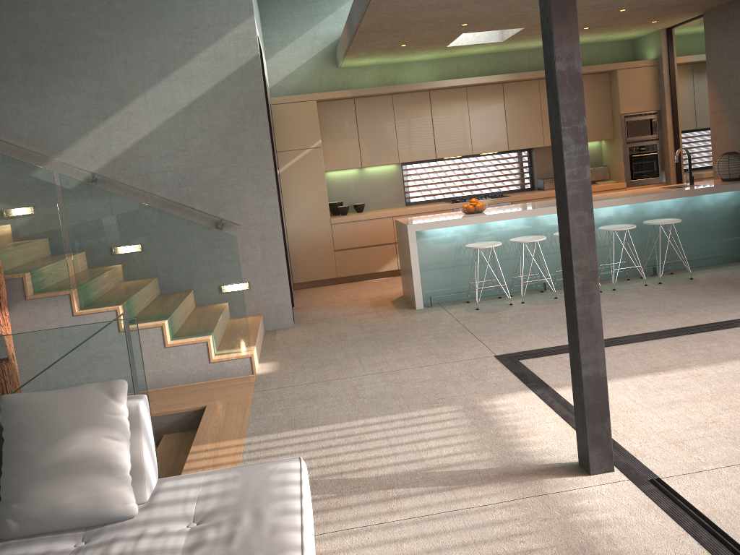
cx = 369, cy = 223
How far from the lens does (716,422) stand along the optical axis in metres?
3.43

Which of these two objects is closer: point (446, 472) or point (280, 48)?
point (446, 472)

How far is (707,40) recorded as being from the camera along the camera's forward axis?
7849 millimetres

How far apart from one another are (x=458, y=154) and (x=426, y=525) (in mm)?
6652

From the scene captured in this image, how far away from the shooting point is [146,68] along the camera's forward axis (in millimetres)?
6180

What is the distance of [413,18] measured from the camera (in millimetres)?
6353

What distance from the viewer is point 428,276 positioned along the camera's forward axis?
22.5 feet

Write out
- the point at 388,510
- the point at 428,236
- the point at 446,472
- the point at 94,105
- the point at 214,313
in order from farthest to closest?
1. the point at 428,236
2. the point at 94,105
3. the point at 214,313
4. the point at 446,472
5. the point at 388,510

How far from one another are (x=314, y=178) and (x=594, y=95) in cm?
416

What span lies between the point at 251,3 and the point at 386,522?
5.05 m

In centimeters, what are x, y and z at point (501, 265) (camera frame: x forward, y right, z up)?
(694, 143, -45)

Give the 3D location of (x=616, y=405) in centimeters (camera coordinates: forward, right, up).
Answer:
(380, 147, -108)

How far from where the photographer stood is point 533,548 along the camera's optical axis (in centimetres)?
251

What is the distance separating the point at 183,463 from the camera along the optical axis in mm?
4018

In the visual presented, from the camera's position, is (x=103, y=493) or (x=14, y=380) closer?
(x=103, y=493)

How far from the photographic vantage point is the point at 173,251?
5.05 metres

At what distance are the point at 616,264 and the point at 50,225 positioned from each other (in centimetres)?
565

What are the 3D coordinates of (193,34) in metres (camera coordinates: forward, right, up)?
(6.21, -1.72, 1.84)

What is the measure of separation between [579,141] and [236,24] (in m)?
4.36

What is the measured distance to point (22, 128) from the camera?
6091 millimetres

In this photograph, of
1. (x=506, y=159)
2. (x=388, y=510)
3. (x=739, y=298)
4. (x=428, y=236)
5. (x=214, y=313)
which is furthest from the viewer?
(x=506, y=159)

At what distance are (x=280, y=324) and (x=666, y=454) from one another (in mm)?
4131

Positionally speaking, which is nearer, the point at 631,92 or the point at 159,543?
the point at 159,543
